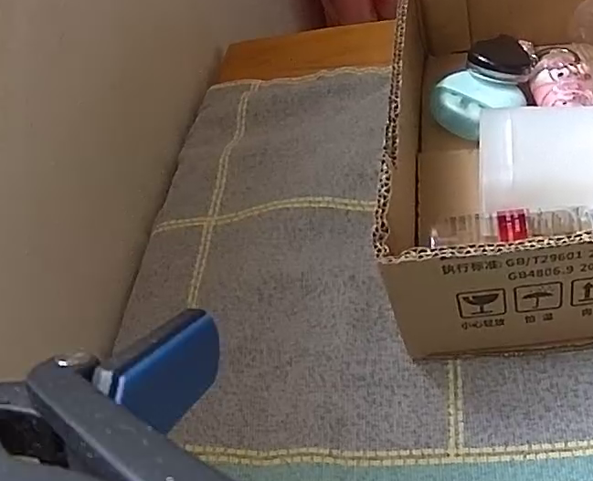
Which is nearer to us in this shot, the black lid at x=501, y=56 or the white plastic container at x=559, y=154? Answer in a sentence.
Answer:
The nearer one is the white plastic container.
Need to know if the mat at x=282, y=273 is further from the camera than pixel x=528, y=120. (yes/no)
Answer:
Yes
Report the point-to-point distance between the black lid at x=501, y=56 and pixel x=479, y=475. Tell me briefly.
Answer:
Close to 254 millimeters.
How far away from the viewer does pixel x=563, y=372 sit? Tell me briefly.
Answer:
About 295 millimeters.
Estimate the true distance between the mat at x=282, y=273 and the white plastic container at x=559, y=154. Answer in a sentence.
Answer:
That's roughly 162 millimeters.
